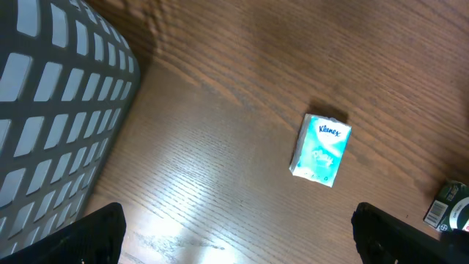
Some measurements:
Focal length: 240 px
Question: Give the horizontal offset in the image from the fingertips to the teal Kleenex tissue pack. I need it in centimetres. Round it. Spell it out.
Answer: Ten centimetres to the right.

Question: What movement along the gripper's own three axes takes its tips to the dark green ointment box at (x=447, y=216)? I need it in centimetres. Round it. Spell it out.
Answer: Twenty-five centimetres to the right, fourteen centimetres down, fourteen centimetres forward.

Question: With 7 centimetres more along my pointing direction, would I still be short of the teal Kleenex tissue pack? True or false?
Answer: True.

